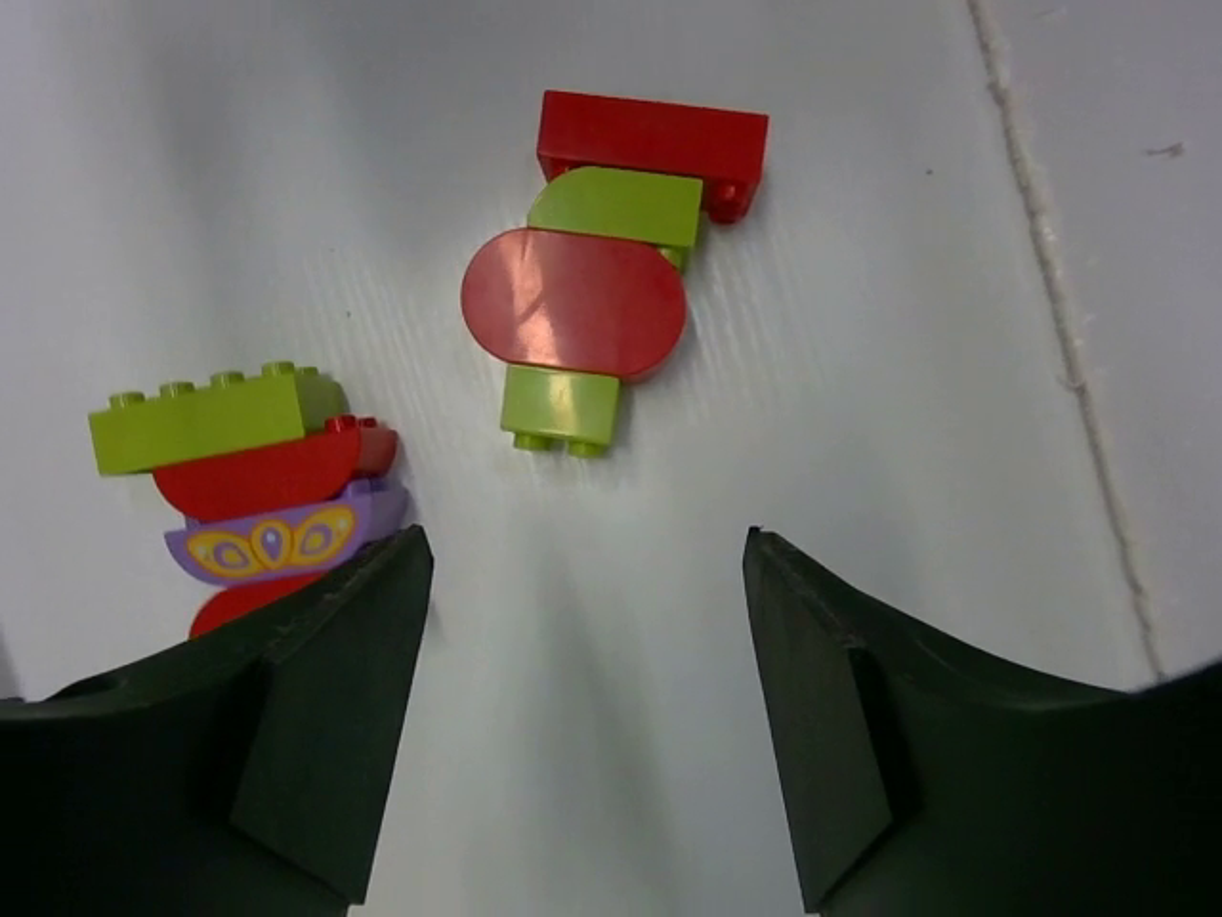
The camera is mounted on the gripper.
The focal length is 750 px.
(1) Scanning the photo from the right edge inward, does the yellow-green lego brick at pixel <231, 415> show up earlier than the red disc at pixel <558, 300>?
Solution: No
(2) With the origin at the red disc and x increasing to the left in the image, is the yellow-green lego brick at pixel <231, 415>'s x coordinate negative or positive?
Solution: Positive
